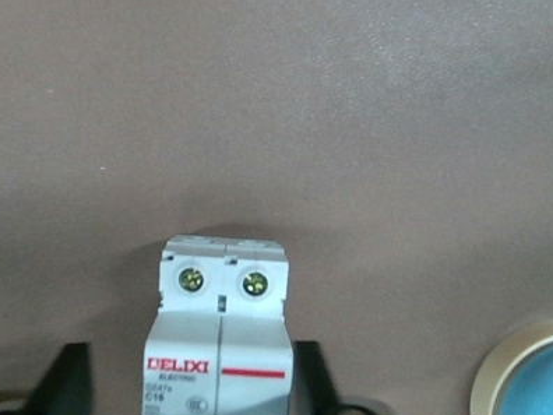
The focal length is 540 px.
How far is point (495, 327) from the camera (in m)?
0.192
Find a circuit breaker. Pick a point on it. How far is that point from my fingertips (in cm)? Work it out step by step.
Where the fingertips would meet: at (191, 365), depth ≈ 16.4 cm
Circuit breaker: at (224, 348), depth ≈ 13.0 cm
Ahead = object depth - fingertip depth = 13.0 - 16.4 = -3.4 cm
Right of the fingertips ≈ 1.0 cm
Down from the fingertips ≈ -1.6 cm
Total distance = sqrt(ahead^2 + right^2 + down^2) = sqrt((-3.4)^2 + 1.0^2 + (-1.6)^2) = 3.9 cm
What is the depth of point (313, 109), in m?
0.189
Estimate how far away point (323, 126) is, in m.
0.190
